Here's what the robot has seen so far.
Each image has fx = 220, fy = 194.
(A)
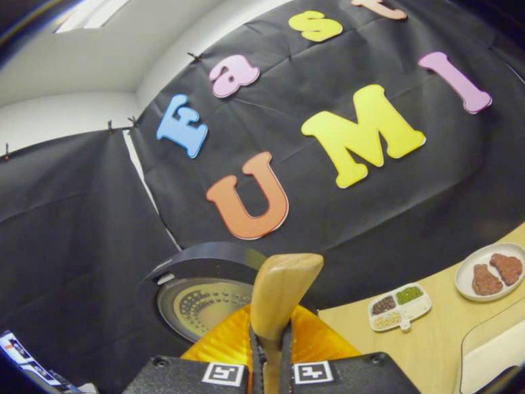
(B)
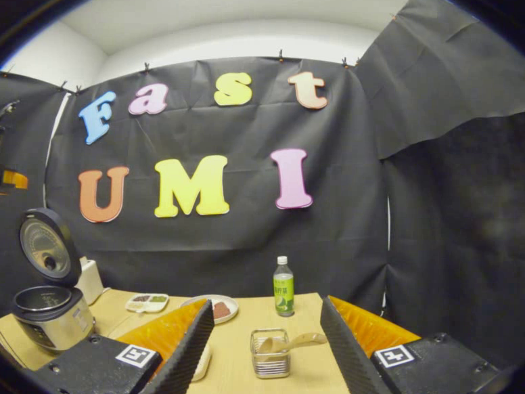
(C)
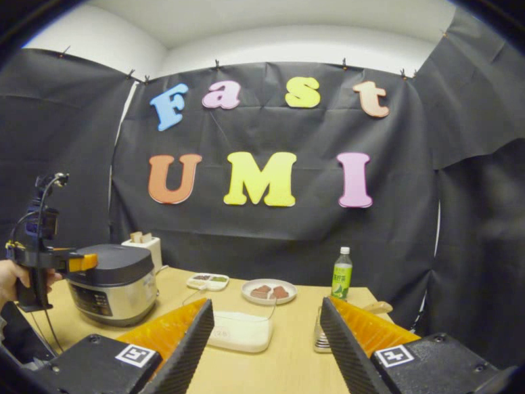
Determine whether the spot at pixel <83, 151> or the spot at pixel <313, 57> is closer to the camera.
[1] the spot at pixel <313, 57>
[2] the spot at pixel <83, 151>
2
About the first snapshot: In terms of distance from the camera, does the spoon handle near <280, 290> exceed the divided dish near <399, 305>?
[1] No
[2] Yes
1
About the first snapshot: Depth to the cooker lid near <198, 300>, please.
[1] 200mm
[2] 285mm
1
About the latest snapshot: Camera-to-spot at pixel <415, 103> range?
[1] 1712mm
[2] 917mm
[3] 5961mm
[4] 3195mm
2
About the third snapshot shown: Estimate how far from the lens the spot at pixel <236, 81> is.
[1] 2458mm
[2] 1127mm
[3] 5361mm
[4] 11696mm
2
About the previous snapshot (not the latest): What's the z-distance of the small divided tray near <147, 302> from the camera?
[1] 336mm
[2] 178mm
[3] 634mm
3
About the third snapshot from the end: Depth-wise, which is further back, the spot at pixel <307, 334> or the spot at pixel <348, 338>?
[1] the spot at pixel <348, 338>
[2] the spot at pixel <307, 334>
1
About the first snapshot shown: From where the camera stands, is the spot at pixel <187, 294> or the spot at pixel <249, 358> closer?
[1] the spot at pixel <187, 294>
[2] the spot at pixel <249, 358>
2
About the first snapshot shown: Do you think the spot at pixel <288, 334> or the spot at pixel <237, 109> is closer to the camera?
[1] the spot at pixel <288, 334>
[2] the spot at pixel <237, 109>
1
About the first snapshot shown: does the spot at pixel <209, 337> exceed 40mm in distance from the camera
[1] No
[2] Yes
2
